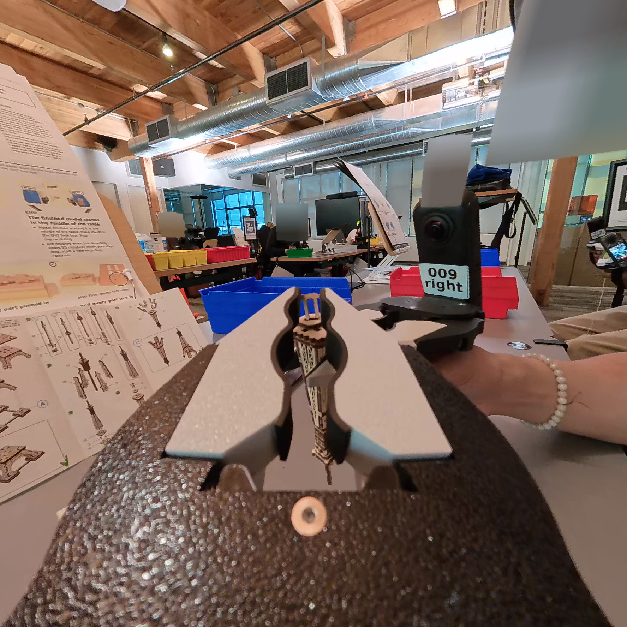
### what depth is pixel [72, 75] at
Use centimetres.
Roughly 408.8 cm from the viewpoint.

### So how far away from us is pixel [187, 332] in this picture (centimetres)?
40.1 cm, roughly.

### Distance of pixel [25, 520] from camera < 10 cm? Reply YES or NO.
NO.

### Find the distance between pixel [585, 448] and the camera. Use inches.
Roughly 10.5 in from the viewpoint.

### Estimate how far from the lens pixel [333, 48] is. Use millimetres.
Somewhere near 3464 mm.

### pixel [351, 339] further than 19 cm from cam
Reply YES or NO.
NO.

